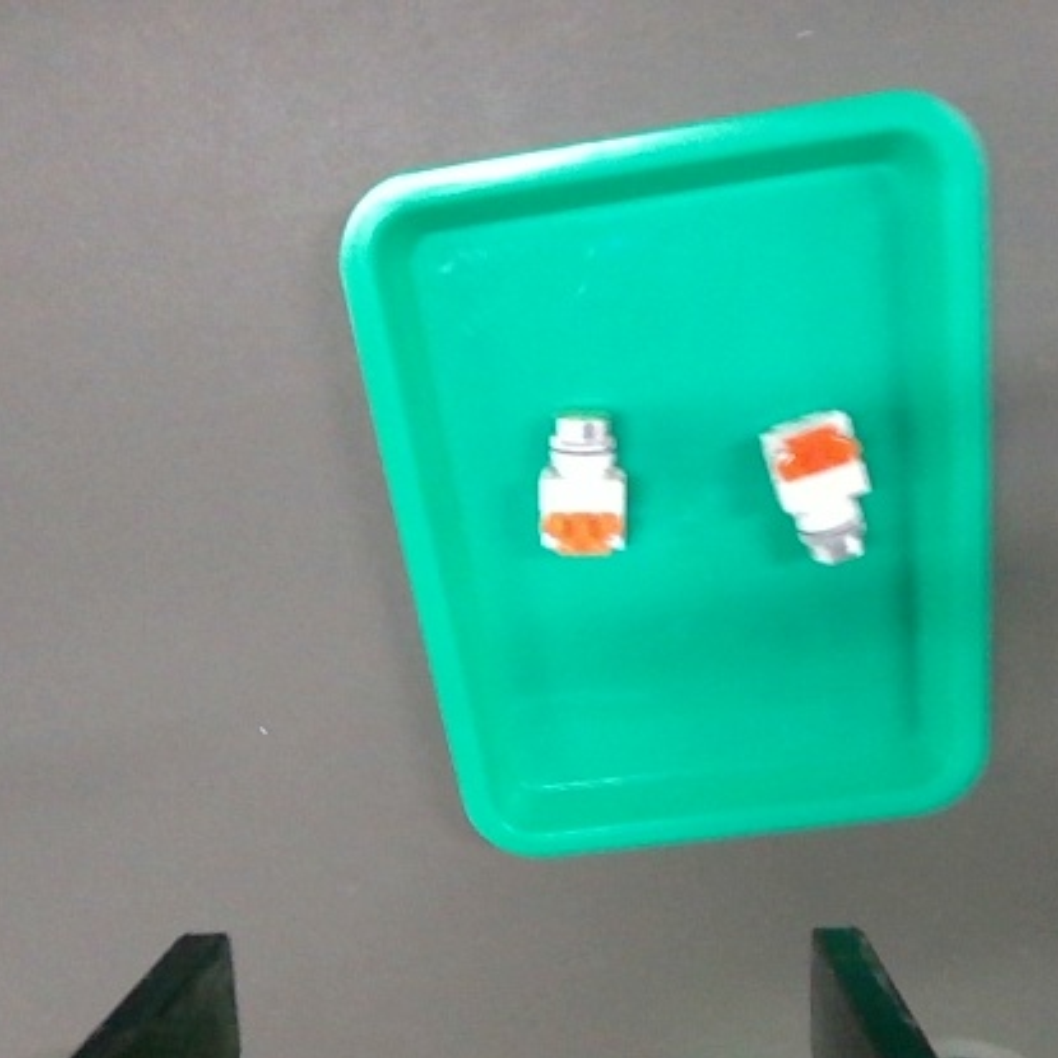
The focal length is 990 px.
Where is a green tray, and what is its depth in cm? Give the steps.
Location: (710, 281)
Edge pixels: (649, 134), (765, 831)
Apparent size = √((765 - 649)² + (831 - 134)²) = 707 px
Actual size ≈ 33.1 cm
Distance = focal length × actual size / apparent size = 990 × 33.1 / 707 = 46.3 cm
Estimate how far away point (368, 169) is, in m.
0.42
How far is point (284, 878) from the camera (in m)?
0.56
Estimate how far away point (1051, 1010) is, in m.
0.58
